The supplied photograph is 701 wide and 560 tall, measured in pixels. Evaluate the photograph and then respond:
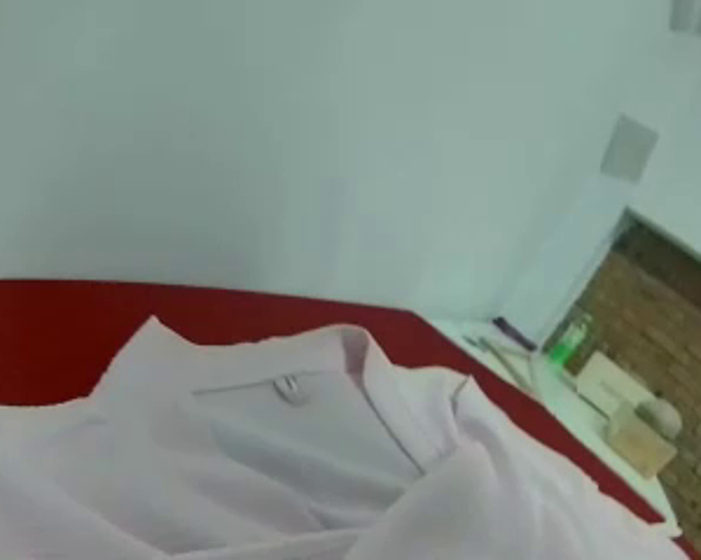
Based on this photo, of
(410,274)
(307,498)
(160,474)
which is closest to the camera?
(160,474)

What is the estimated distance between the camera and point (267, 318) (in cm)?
34.5

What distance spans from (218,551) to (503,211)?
0.832m

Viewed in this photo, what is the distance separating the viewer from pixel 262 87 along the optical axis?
0.990 ft

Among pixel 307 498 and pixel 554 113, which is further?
pixel 554 113

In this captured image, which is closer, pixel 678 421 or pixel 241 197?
pixel 241 197

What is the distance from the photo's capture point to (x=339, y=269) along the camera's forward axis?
492 mm

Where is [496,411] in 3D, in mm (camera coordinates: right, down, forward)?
(167, 142, 359)

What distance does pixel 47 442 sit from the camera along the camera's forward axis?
10.1 cm

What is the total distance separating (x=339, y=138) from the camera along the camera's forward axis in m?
0.388

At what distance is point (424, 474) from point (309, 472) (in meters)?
0.086

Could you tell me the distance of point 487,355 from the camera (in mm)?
658

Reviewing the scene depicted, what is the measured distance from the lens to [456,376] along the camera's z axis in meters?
0.396

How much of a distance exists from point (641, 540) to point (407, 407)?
29.3cm

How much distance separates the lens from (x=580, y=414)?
64.1 cm

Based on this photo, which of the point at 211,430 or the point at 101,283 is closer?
the point at 211,430

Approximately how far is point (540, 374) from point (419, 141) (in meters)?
0.636

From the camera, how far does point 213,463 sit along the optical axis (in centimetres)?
13.9

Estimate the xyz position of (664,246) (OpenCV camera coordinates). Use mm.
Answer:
(1227, -222, 1167)

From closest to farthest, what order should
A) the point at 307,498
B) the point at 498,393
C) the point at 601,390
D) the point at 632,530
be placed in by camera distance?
the point at 307,498
the point at 632,530
the point at 498,393
the point at 601,390

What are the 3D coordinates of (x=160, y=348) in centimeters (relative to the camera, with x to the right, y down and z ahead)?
(-10.2, 3.2, 17.5)

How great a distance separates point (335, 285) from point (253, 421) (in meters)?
0.322

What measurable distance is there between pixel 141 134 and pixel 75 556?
270mm
